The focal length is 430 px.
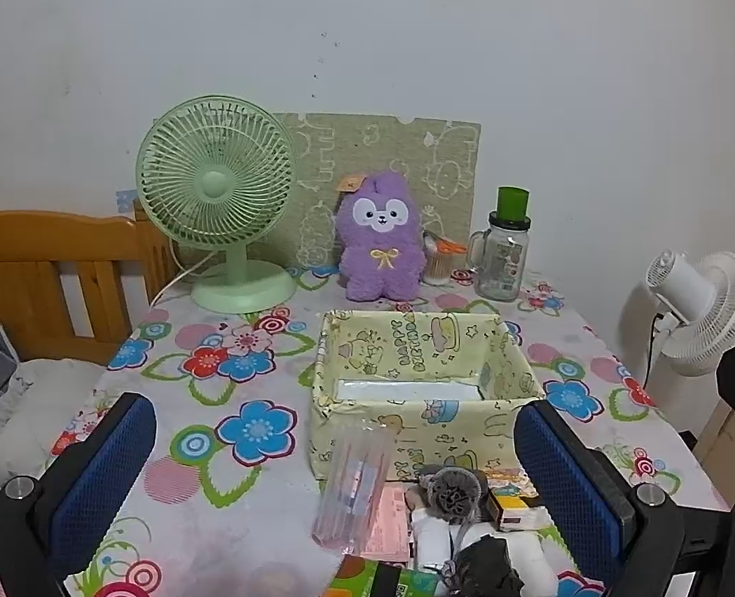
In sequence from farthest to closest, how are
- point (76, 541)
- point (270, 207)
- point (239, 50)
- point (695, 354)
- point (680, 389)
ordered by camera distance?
point (680, 389), point (695, 354), point (239, 50), point (270, 207), point (76, 541)

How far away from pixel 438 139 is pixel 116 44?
0.631 m

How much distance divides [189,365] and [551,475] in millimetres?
508

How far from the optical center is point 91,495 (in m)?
0.068

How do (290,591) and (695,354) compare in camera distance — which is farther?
(695,354)

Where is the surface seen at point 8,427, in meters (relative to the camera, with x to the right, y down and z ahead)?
(-0.531, 0.208, 0.460)

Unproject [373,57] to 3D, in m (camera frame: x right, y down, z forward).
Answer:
(0.016, -0.413, 0.662)

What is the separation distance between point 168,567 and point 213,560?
0.125 feet

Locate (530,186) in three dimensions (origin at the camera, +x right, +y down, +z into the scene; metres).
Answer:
(0.324, -0.215, 0.790)

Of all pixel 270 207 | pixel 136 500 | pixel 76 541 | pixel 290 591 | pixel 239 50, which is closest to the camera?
pixel 76 541

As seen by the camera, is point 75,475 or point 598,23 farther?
point 598,23

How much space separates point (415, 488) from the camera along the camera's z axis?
0.360m

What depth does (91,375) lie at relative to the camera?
1.927ft

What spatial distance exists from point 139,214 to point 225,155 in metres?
0.310

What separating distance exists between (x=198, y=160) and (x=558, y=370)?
0.551 m

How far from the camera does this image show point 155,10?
0.574m

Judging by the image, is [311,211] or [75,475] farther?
[311,211]

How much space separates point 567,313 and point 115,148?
87.9 cm

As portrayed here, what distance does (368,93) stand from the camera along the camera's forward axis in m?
0.692

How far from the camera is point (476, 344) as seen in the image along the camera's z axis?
0.480 m

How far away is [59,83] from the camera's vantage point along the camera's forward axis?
60.3 centimetres

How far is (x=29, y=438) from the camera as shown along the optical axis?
45.2cm

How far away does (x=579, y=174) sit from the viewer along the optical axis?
78.3cm
